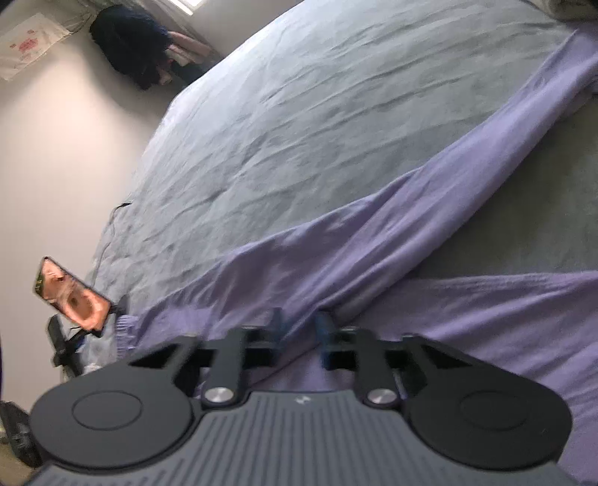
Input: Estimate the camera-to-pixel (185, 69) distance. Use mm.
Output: 1948
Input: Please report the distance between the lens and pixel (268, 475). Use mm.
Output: 35
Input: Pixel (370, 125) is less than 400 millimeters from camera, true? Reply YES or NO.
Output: YES
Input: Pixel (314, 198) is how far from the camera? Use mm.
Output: 222
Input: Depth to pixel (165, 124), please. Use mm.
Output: 1202
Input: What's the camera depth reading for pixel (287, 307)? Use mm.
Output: 159
